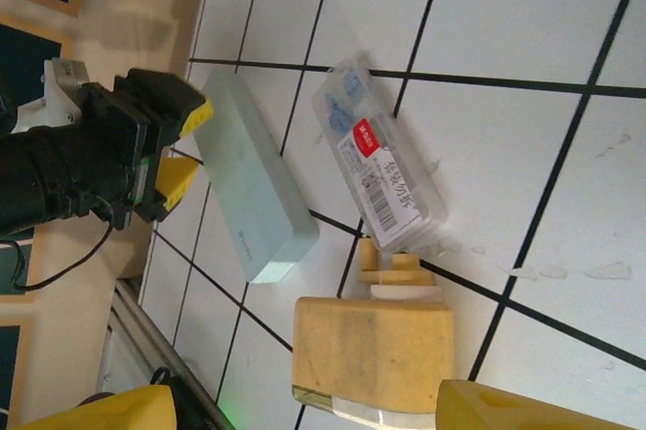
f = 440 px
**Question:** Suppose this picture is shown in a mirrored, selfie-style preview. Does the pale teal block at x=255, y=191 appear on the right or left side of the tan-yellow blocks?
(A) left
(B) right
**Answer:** B

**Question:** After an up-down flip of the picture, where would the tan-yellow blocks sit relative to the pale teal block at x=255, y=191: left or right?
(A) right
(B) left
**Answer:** A

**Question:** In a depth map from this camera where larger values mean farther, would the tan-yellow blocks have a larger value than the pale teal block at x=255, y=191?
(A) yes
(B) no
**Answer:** B

